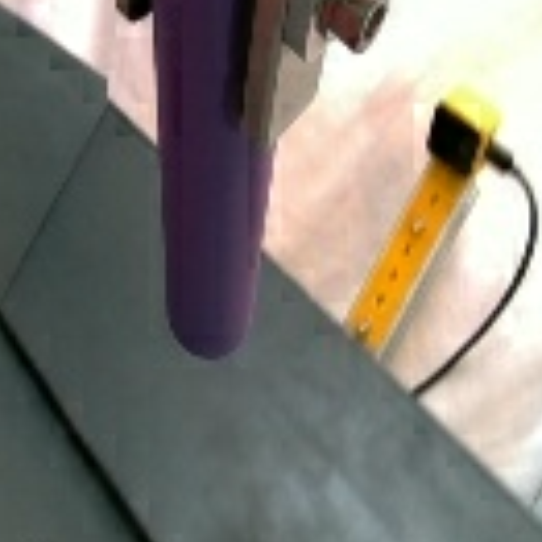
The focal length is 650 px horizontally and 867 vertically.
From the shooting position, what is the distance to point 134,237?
55.6 centimetres

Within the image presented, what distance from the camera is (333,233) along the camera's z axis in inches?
25.24

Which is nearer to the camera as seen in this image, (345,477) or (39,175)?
(345,477)

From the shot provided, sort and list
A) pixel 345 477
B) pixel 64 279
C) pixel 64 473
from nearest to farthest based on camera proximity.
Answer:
1. pixel 64 473
2. pixel 345 477
3. pixel 64 279

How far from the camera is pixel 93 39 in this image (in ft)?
2.54

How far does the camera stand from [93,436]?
1.491ft

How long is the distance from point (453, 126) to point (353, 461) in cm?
21.7

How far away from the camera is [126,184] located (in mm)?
589

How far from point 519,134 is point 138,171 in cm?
33.7

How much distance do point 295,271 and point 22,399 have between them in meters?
0.29

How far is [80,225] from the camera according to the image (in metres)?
0.56

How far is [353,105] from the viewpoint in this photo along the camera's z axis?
2.083 ft

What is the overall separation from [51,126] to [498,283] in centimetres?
40.6

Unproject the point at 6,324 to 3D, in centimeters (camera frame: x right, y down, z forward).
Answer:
(-21.1, 3.3, 49.8)

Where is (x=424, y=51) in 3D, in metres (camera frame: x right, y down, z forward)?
(0.140, -0.153, 0.615)

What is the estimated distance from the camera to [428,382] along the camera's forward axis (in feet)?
1.98

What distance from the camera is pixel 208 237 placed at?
17.4 centimetres

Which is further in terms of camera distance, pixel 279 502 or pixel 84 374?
pixel 84 374

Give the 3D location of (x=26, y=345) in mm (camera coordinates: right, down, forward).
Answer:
(-188, 44, 486)

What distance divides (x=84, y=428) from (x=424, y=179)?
0.32m

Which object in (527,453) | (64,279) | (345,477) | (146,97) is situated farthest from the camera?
(146,97)

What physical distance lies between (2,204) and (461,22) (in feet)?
1.40
